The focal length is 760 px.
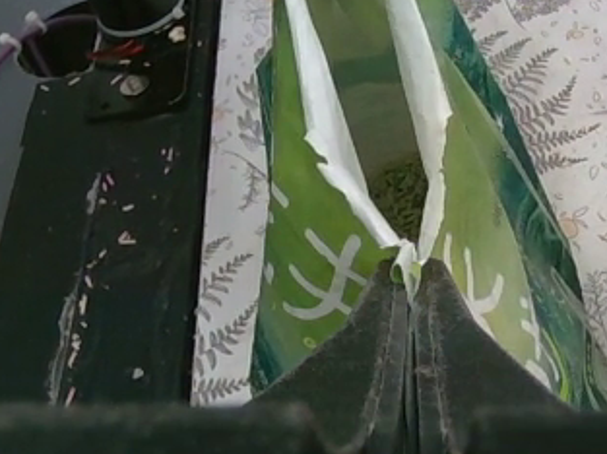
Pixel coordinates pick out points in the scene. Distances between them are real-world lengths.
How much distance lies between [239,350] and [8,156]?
0.236m

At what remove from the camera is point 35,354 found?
16.63 inches

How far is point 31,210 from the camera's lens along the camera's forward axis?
0.490 m

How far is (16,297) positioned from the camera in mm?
449

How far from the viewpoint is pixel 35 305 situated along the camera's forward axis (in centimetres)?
44.3

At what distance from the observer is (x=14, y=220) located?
488 millimetres

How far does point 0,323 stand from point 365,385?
394mm

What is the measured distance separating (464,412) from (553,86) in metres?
0.408

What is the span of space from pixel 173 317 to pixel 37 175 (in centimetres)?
15.6

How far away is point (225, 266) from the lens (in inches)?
16.70

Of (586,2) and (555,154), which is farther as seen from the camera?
(586,2)

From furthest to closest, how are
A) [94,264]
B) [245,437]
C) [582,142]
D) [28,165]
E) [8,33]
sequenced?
[8,33]
[28,165]
[94,264]
[582,142]
[245,437]

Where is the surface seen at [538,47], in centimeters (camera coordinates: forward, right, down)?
(46.9, 15.0, -11.5)

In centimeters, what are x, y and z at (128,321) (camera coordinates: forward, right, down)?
(42.2, -9.0, 4.9)

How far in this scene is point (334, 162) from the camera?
146 millimetres

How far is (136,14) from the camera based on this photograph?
54.4 centimetres

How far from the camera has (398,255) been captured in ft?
0.448

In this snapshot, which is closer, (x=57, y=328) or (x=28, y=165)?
(x=57, y=328)

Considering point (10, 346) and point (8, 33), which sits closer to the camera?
point (10, 346)

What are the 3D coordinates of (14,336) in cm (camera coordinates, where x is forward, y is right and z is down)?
(43.3, -15.0, 5.7)

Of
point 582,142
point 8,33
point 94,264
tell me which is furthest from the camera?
point 8,33

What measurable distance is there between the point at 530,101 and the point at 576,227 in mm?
98

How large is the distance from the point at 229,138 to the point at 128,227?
81 mm
